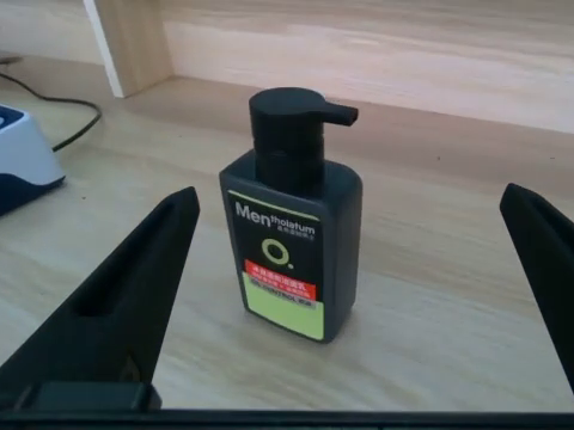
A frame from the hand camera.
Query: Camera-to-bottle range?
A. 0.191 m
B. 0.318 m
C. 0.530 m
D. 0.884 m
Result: A.
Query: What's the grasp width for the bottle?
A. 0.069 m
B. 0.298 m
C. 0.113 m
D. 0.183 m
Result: A.
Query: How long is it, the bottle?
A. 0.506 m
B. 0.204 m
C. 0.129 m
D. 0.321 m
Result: C.
